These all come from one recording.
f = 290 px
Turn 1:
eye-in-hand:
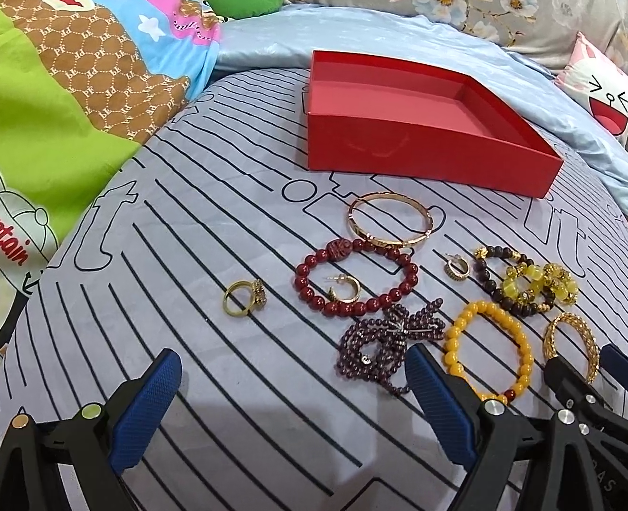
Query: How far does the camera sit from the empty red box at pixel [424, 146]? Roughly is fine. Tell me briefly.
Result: Around 0.20 meters.
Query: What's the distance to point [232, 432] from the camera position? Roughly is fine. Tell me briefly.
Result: Estimated at 0.11 meters.
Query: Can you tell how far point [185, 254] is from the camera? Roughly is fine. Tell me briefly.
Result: Roughly 0.17 meters.
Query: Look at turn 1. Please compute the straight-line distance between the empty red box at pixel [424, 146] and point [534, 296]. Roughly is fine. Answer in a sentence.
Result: It's about 0.14 meters.
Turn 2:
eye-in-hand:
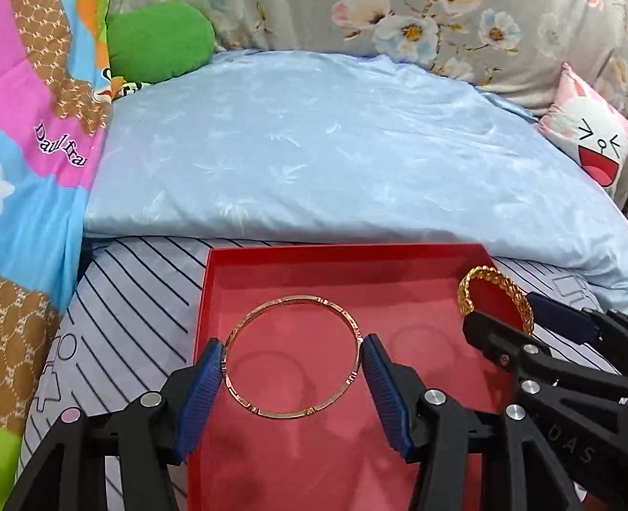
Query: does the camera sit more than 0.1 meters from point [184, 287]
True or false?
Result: true
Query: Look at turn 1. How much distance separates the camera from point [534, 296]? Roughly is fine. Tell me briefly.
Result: About 0.16 meters from the camera.
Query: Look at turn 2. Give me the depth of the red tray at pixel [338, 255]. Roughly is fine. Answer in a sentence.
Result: It's about 0.24 meters away.
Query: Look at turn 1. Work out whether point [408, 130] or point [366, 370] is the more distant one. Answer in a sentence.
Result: That's point [408, 130].
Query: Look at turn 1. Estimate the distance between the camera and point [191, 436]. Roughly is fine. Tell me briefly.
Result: Approximately 0.11 meters.
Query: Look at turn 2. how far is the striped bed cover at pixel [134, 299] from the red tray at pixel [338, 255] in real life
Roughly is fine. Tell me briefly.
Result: Roughly 0.18 meters.
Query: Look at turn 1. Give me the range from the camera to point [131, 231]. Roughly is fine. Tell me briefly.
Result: Approximately 0.18 meters.
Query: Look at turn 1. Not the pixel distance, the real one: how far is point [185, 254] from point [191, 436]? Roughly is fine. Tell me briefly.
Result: Straight line: 0.11 meters.
